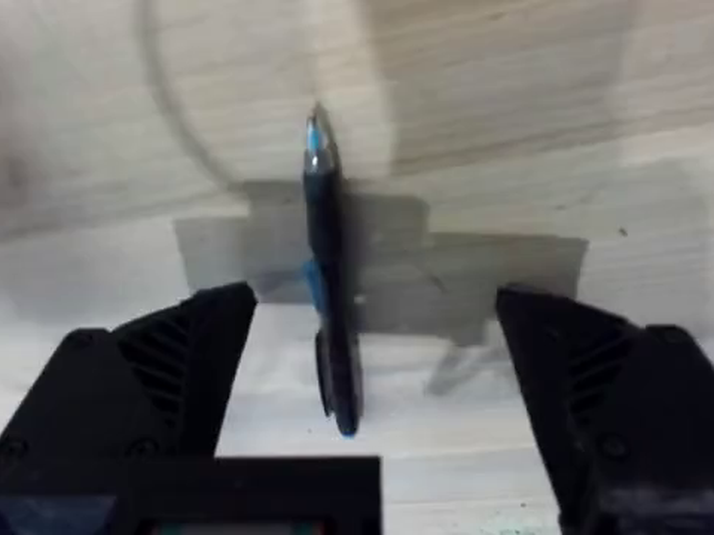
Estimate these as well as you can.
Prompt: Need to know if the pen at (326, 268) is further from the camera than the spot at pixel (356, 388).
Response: nope

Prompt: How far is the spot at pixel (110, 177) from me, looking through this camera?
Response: 19.2cm

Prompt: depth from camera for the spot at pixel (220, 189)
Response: 19.0cm

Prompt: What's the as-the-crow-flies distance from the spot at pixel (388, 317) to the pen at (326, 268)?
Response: 3.7cm

